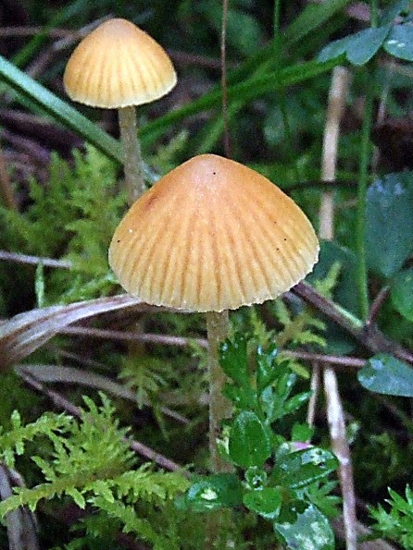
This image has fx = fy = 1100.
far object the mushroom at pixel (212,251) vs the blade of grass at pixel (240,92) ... The blade of grass.
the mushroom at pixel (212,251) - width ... 1.8 centimetres.
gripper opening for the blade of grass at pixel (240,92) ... 0.2 centimetres.
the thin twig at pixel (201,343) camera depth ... 13.0 centimetres.
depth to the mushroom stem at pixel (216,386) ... 10.9 centimetres.
